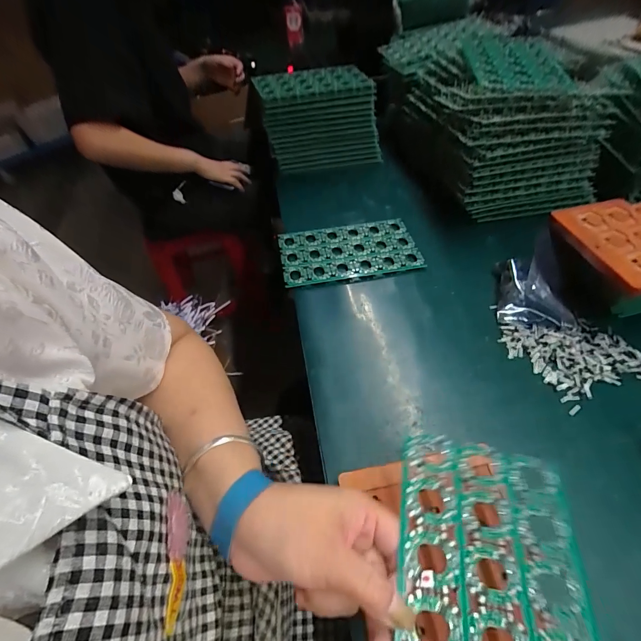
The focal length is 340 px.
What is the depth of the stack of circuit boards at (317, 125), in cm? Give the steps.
Edges: (262, 124), (374, 109)
True size: about 23.0 cm
Size in pixels = sqrt((374 - 262)^2 + (124 - 109)^2) = 113 px
Depth = focal length * true size / size in pixels = 340 * 23.0 / 113 = 69.2 cm
